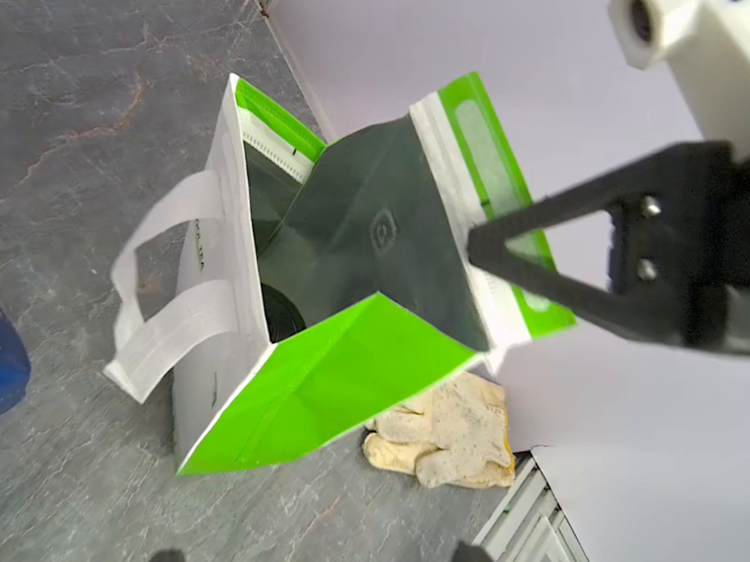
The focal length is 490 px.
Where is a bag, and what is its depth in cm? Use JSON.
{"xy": [306, 336], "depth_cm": 19.2}
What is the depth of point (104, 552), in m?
0.366
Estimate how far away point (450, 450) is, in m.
0.570
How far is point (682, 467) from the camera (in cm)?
54.5
